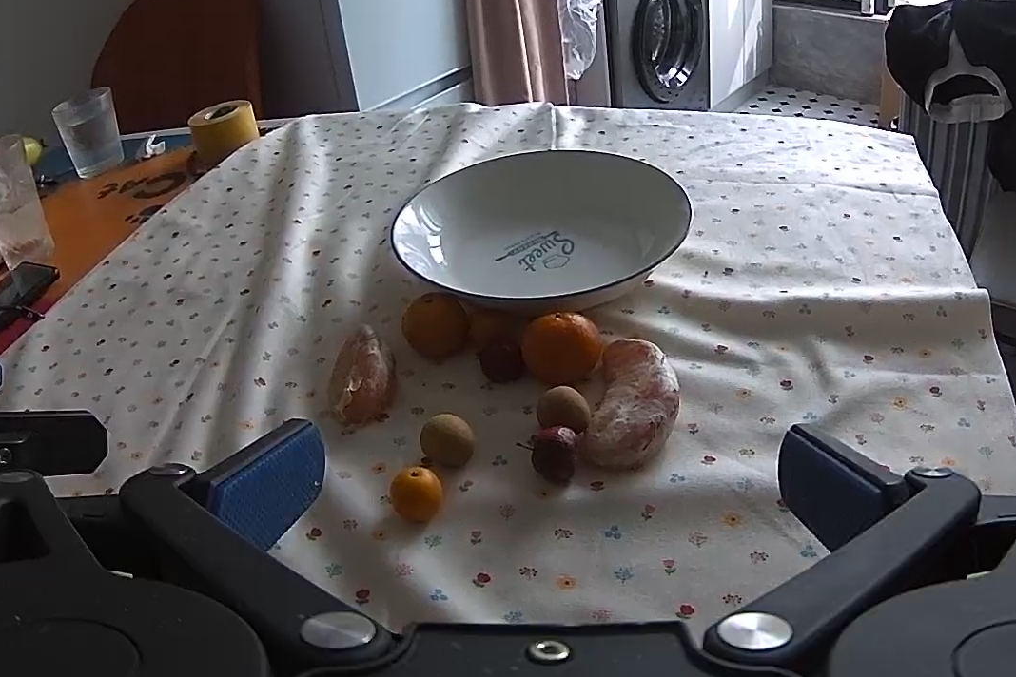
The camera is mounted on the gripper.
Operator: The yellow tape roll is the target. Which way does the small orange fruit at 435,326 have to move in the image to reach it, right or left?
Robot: left
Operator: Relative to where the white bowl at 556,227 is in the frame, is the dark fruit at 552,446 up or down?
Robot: down
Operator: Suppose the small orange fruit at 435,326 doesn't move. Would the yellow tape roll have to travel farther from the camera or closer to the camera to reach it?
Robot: closer
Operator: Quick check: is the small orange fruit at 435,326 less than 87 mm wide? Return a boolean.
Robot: true
